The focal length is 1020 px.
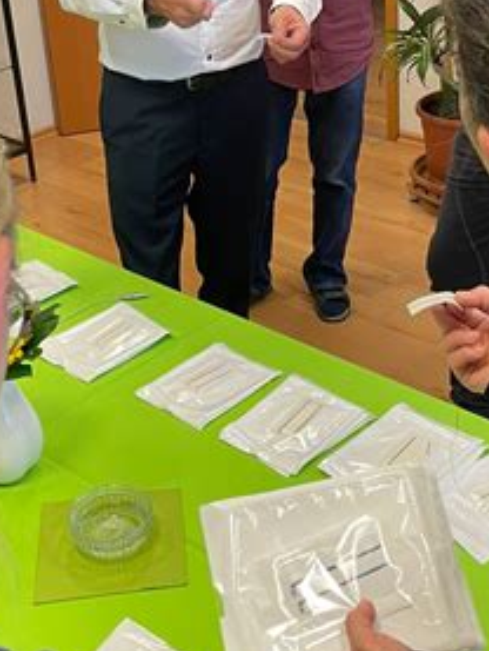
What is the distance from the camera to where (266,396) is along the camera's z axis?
61.7 inches

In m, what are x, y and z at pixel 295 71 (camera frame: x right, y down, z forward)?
(0.15, -0.75, 2.92)

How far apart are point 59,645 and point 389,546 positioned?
0.40 meters

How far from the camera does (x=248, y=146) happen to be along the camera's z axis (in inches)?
98.0

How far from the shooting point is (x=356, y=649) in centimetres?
108

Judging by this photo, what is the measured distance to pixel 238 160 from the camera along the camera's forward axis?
2491mm

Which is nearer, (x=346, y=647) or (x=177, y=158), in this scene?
(x=346, y=647)

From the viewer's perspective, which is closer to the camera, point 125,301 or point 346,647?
point 346,647

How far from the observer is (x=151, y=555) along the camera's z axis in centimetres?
131

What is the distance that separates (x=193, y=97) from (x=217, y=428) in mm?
1083

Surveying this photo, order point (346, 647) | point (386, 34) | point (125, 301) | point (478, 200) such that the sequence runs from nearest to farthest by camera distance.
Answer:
point (346, 647) → point (125, 301) → point (478, 200) → point (386, 34)

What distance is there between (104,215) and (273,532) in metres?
2.76

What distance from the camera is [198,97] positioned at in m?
2.35

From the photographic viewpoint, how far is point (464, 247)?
93.0 inches

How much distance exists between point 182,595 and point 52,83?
12.2 ft

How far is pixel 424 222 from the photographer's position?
3.67m

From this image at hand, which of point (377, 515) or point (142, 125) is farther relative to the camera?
point (142, 125)

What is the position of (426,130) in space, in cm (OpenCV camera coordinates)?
(68, -72, 372)

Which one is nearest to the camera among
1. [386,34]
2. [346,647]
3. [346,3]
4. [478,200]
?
[346,647]

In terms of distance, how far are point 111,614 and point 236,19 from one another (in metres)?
1.53

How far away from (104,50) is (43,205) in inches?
67.8

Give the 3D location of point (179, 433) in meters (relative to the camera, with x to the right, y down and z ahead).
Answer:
(-0.09, 0.15, 1.51)

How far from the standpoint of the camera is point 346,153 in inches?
120
